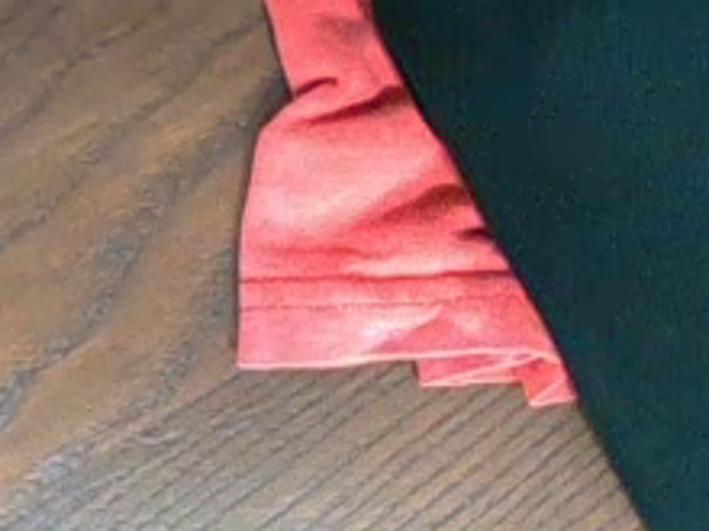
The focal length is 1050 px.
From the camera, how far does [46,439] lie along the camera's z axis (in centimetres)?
21.3

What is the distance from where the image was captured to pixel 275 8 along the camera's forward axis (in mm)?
222

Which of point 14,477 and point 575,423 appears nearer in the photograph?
point 14,477

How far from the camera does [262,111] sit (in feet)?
0.733

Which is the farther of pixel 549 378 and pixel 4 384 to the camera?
pixel 549 378

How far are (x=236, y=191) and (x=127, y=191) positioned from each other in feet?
0.075

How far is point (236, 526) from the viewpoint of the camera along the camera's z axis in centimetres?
22.0

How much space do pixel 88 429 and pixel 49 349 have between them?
1.9 centimetres

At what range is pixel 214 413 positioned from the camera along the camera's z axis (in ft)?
0.722

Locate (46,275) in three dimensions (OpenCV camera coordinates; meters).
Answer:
(-0.064, 0.002, 0.214)

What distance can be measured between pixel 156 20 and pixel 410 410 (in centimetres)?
9.9

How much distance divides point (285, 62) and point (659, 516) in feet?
0.428

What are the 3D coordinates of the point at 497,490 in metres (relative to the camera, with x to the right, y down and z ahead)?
(0.031, 0.050, 0.231)

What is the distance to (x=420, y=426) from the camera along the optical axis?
0.229m

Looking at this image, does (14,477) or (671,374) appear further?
(671,374)

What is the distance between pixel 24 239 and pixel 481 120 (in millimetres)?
100

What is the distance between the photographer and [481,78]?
22.7 cm

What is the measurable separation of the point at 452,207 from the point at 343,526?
2.86 inches

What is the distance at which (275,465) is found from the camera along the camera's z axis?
22.2cm

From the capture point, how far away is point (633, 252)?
0.234 meters

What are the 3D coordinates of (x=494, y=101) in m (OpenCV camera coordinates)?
(0.030, -0.035, 0.228)
